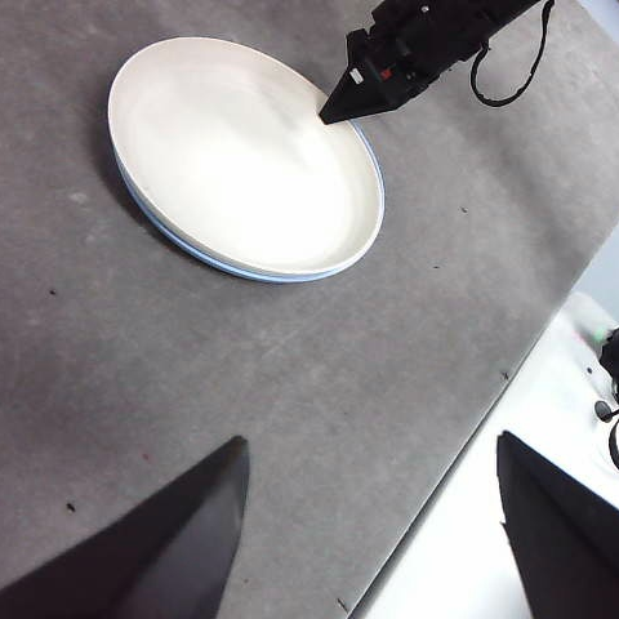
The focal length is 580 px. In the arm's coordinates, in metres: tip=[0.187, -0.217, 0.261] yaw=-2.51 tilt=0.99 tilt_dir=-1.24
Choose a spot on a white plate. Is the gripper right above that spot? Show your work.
White plate: pixel (243, 155)
Spot straight below the gripper: (189, 595)
Gap right in the image ~ -0.013 m, after correcting for the viewing angle (in raw pixels, the point is right of the landing spot)
Gap up in the image ~ 0.299 m
Image right, in the arm's axes = (cos(yaw), sin(yaw)) = (cos(-2.51), sin(-2.51)) = (-0.807, -0.590)
Image up, in the arm's axes = (-sin(yaw), cos(yaw)) = (0.590, -0.807)
Move = gap right * image right + gap up * image up = -0.013 * (-0.807, -0.590) + 0.299 * (0.590, -0.807) = (0.187, -0.234) m
Target = tip + move = (0.187, -0.217) + (0.187, -0.234) = (0.374, -0.451) m
Distance to move = sqrt(0.187**2 + (-0.234)**2) = 0.300 m
Lined up (within 0.02 m)? 0.300 >= 0.02, so no
